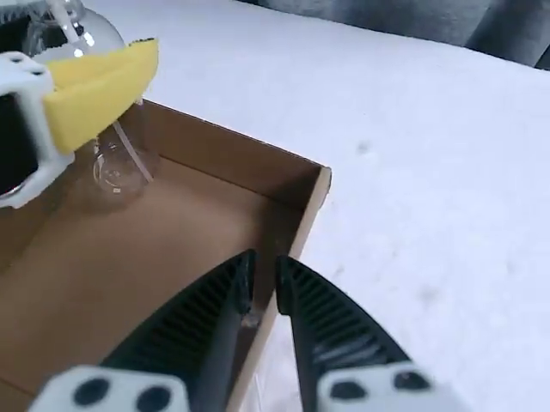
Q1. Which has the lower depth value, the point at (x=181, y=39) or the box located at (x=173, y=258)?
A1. Pretty sure it's the box located at (x=173, y=258).

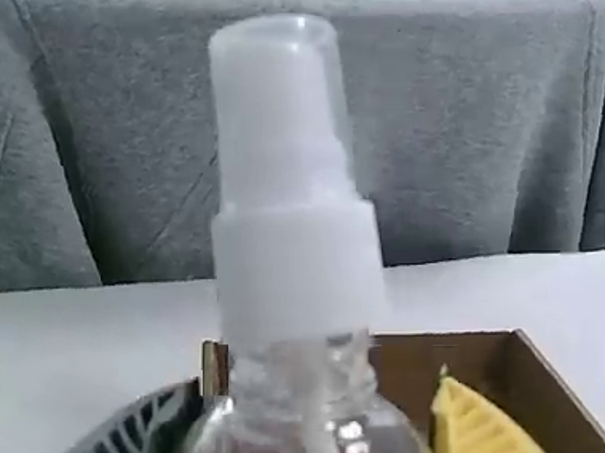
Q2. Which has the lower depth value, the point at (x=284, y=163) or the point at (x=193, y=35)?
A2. Pretty sure it's the point at (x=284, y=163).

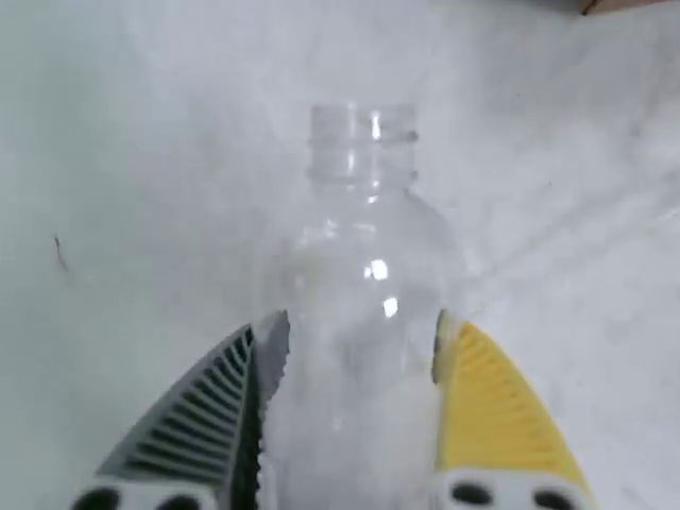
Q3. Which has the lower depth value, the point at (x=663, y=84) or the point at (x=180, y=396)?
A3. Pretty sure it's the point at (x=180, y=396).

